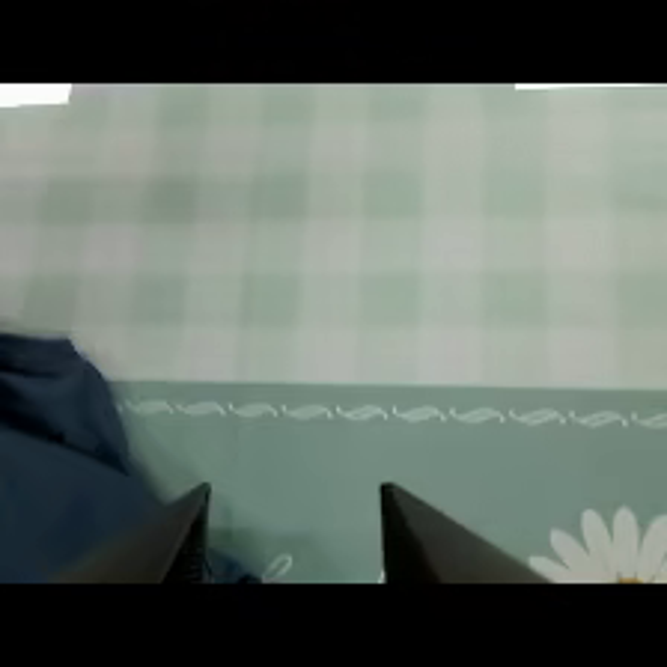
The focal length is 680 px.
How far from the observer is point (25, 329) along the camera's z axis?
49.7cm

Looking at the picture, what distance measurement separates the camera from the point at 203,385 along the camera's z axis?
0.46 m

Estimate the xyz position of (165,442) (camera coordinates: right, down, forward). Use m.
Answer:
(-0.083, 0.048, 0.454)

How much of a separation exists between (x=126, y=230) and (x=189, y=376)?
0.13 meters

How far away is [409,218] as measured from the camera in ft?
1.55

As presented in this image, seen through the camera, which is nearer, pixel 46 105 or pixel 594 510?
pixel 594 510

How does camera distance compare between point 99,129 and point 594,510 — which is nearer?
point 594,510

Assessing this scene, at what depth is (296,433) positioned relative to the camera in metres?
0.44

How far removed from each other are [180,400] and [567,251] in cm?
27.4

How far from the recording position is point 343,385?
17.54 inches

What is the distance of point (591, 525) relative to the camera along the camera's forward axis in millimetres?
395

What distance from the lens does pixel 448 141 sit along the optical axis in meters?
0.48

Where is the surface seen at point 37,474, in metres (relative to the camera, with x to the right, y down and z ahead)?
(-0.165, 0.068, 0.448)

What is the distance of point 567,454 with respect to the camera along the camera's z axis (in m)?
0.41

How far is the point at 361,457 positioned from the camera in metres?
0.43

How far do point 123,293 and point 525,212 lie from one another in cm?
28.5

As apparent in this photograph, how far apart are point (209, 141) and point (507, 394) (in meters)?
0.29

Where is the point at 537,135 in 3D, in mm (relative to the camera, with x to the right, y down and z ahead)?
(171, -163, 472)

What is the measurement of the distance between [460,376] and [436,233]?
10.3cm

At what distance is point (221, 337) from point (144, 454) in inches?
3.70
